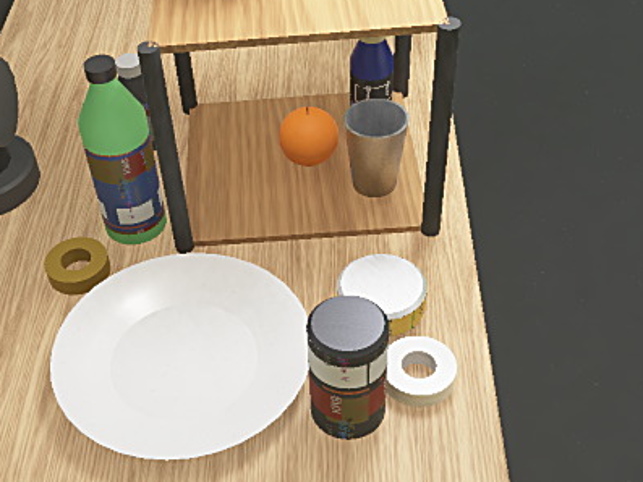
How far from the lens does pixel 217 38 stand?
0.806 metres

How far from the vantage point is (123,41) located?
4.140 feet

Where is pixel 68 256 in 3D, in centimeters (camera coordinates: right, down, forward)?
(-26.5, 1.6, 95.1)

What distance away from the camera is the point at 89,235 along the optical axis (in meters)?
0.990

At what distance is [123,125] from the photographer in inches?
34.58

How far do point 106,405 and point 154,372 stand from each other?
0.185 ft

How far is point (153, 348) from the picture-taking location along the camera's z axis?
87.1 cm

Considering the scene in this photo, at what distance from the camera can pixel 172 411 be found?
2.685ft

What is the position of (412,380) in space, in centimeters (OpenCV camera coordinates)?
(8.0, 12.4, 82.0)

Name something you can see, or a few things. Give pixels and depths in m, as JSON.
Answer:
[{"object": "cup", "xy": [374, 154], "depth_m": 0.958}, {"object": "plate", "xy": [180, 356], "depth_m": 0.863}, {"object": "can", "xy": [387, 288], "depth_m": 0.878}]

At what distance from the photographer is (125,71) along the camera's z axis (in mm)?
1016

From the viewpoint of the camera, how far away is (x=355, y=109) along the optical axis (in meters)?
0.984
